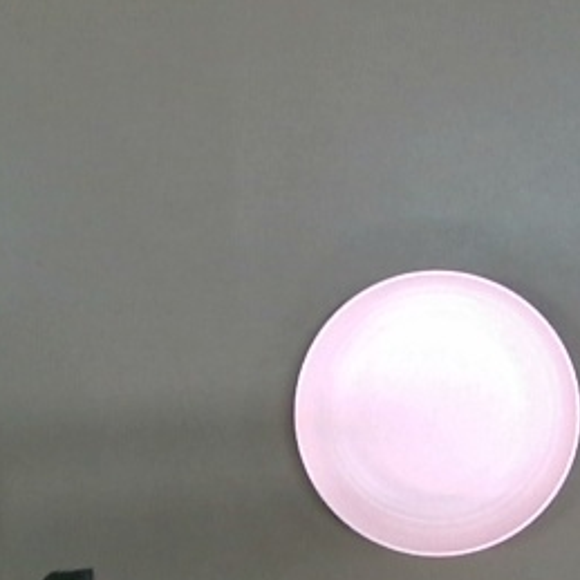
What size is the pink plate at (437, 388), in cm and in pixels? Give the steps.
Real size ≈ 19.6 cm
Edges: (437, 272), (437, 554)
Size in pixels = 554 - 272 = 282 px
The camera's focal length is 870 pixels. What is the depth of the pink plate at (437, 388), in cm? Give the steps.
Depth = focal length * real size / size in pixels = 870 * 19.6 / 282 = 60.5 cm
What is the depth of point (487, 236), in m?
0.622
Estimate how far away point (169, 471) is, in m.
0.624
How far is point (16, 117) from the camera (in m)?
0.628
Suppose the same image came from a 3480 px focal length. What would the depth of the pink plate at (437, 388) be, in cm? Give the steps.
Depth = focal length * real size / size in pixels = 3480 * 19.6 / 282 = 241.9 cm
